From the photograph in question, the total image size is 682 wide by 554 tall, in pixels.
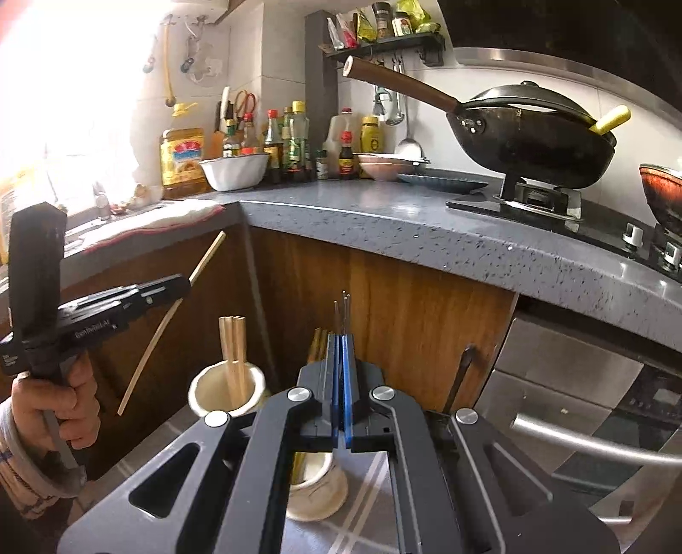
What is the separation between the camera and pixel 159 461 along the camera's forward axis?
0.043 metres

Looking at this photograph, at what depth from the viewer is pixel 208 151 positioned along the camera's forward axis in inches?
29.64

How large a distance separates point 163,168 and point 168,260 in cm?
50.5

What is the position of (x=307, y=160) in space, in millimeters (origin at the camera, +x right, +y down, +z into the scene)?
(-89, -343, 698)

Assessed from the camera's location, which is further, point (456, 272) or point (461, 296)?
point (461, 296)

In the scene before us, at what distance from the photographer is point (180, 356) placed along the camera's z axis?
1.453 feet

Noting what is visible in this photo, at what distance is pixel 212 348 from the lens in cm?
50.5

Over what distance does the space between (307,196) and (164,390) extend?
0.480 meters

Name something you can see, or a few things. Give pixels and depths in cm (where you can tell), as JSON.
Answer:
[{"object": "cream ceramic jar", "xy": [317, 498], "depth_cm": 18.7}, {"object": "pale chopstick", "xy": [147, 350]}, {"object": "metal fork", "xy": [344, 311]}]

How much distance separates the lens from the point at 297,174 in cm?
70.9

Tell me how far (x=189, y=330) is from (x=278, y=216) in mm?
291

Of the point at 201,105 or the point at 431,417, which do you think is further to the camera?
the point at 201,105

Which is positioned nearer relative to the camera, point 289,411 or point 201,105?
point 289,411

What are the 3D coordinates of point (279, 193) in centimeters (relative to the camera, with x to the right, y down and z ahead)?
(-11.5, -17.0, 48.9)

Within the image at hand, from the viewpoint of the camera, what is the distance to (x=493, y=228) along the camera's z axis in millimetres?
233

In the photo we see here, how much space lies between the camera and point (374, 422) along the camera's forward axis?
69 millimetres

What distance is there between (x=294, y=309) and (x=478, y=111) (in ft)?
1.545

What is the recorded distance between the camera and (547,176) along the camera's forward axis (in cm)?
29.5
